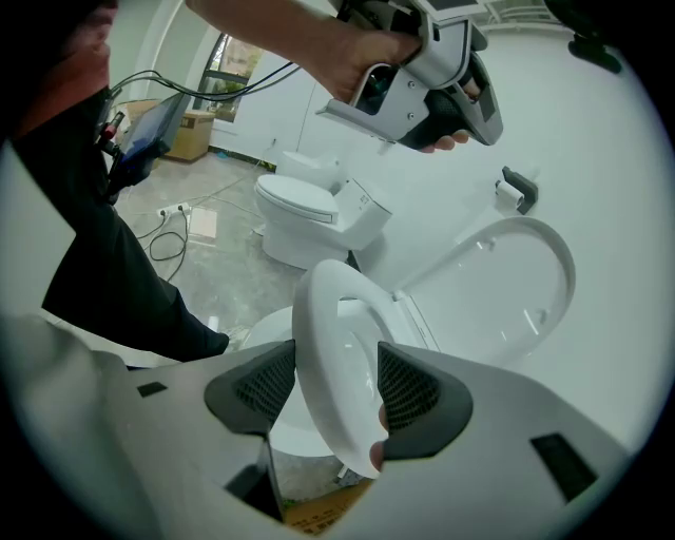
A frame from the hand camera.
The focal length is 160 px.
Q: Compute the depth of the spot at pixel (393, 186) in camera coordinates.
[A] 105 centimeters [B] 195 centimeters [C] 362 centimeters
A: [A]
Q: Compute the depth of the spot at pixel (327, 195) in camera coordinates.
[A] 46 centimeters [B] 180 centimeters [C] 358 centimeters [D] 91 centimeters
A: [D]
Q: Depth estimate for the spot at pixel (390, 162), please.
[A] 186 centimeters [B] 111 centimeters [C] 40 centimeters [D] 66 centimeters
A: [B]
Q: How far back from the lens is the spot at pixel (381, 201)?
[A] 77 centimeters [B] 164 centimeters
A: [A]
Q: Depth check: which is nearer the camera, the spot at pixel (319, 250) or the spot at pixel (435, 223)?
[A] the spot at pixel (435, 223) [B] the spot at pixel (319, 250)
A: [A]
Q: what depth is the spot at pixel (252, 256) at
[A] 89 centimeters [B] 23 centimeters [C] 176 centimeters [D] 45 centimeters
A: [A]
